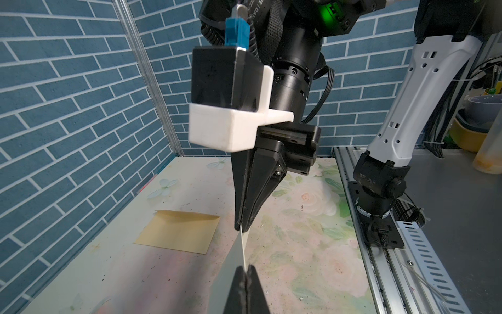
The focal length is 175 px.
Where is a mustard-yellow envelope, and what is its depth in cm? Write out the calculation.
Pixel: (176, 231)
Endpoints: (173, 249), (179, 211)
Size in the image = √((179 − 173)² + (249 − 211)²) = 38 px
Actual size ≈ 11.4 cm
Distance = focal length × actual size / size in the image = 175 × 11.4 / 38 = 52.5 cm
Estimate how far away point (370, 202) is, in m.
0.409
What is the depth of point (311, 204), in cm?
50.2
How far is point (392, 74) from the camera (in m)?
0.534
